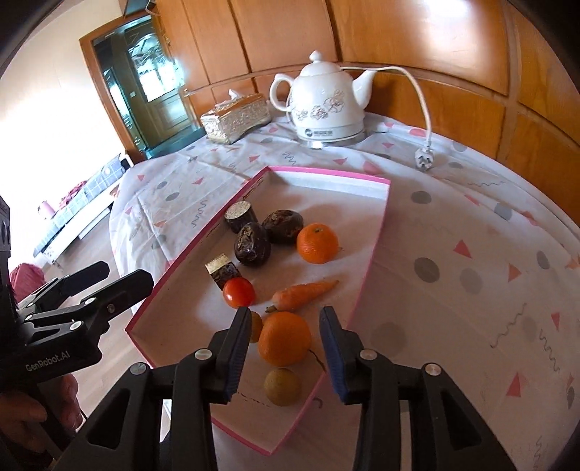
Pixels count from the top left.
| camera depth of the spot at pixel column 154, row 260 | 285 millimetres |
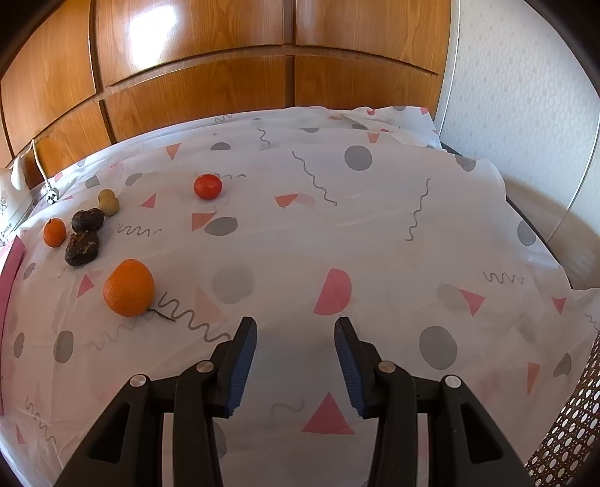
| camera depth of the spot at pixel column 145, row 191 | 244 millimetres |
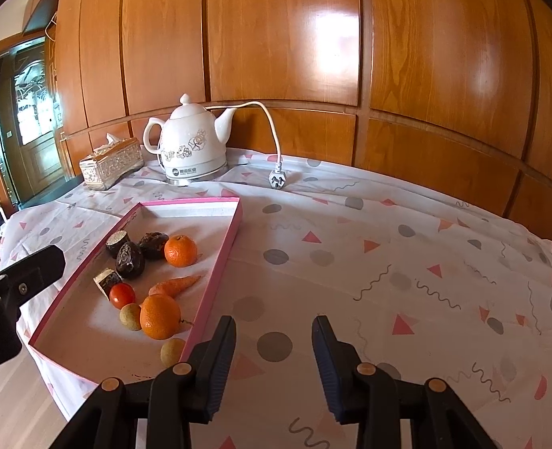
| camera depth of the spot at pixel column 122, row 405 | 50 millimetres |
